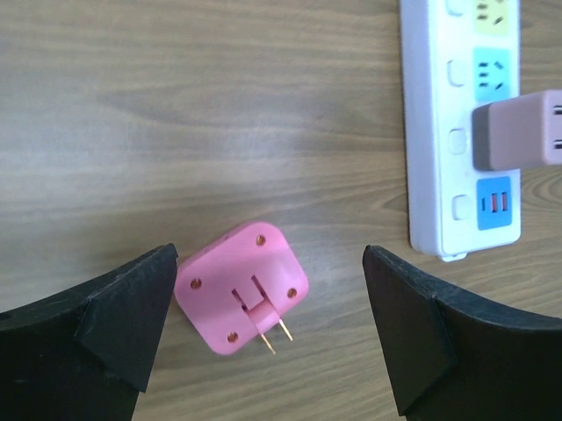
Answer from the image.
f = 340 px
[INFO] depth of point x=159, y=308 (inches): 5.2
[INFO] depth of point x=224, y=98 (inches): 7.4
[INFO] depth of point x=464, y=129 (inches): 8.4
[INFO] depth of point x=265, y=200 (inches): 7.9
